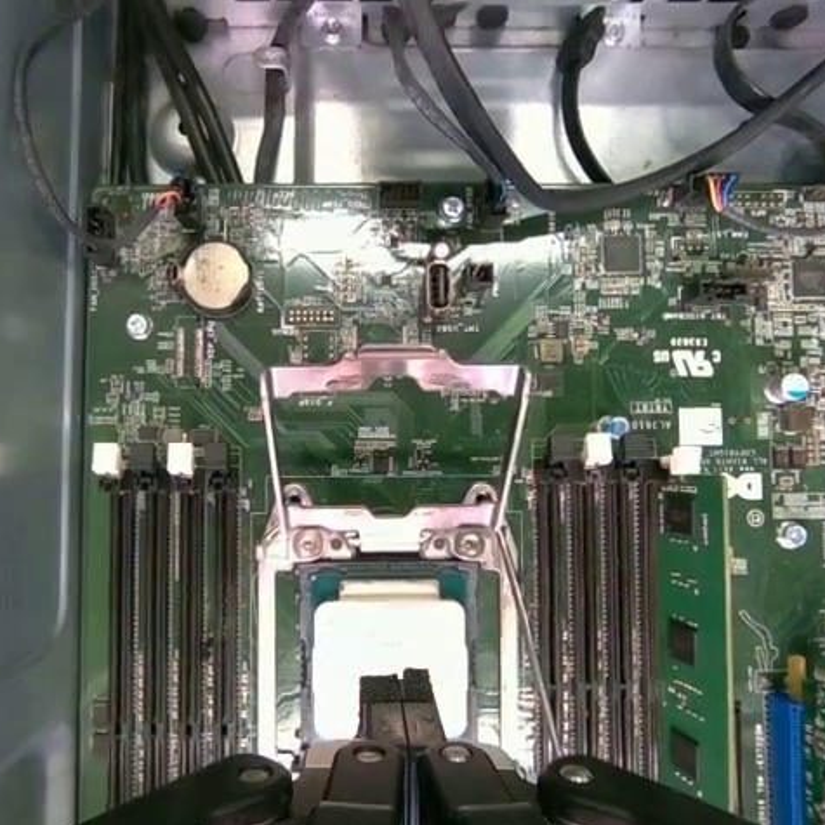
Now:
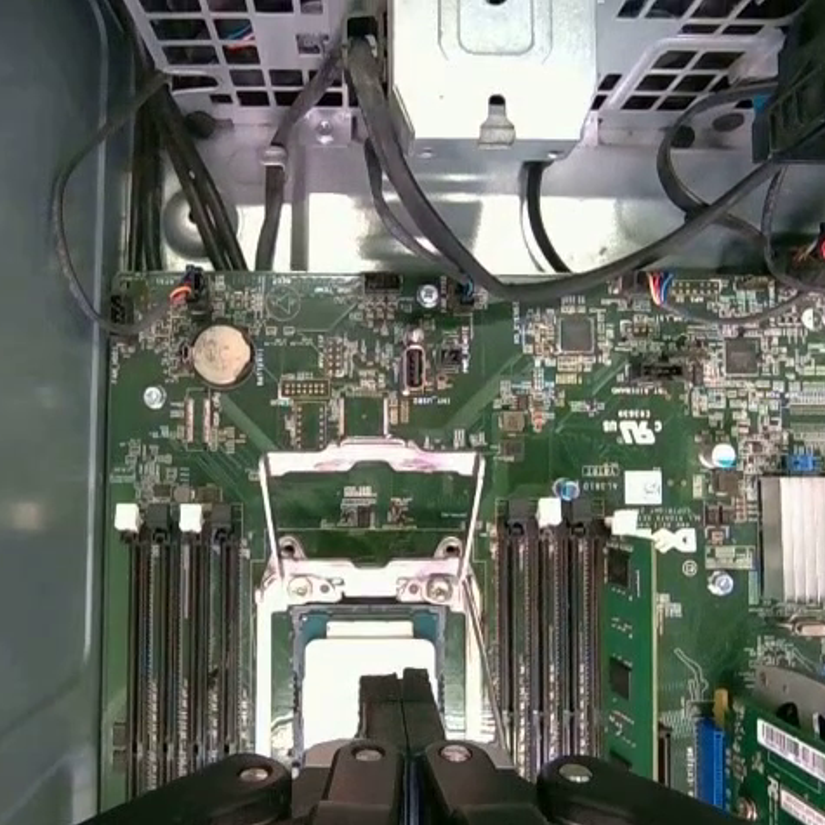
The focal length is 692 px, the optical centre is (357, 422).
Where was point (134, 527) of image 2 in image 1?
[115, 471]
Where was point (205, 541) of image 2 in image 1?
[198, 488]
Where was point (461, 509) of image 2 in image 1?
[492, 453]
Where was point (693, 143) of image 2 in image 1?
[748, 43]
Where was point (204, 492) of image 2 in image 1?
[196, 434]
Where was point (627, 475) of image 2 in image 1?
[682, 412]
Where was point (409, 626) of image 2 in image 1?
[434, 585]
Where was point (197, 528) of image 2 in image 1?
[188, 472]
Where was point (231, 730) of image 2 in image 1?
[230, 708]
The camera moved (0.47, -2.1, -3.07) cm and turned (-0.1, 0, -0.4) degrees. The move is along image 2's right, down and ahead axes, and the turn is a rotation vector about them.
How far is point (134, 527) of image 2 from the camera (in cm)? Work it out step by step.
In image 1: (115, 471)
Lens distortion: small
Without the rotation = (115, 471) rotated by (0.1, 0, 0.4) degrees = (115, 468)
Parallax in y = 468 - 527 = -59 px
Pixels from centre = 468 - 422 = 46 px
Depth = (focal length * move down - pixels from centre * move ahead) / parallax = (692 * (-2.1) - 46 * (-3.07)) / (-59) = (-1453.2 - (-141.22)) / (-59) = -1311.98 / (-59) = 22.2 cm
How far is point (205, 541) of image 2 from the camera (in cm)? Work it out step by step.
In image 1: (198, 488)
Lens distortion: small
Without the rotation = (198, 488) rotated by (0.1, 0, 0.4) degrees = (198, 486)
Parallax in y = 486 - 541 = -55 px
Pixels from centre = 486 - 422 = 64 px
Depth = (focal length * move down - pixels from centre * move ahead) / parallax = (692 * (-2.1) - 64 * (-3.07)) / (-55) = (-1453.2 - (-196.48)) / (-55) = -1256.72 / (-55) = 22.8 cm
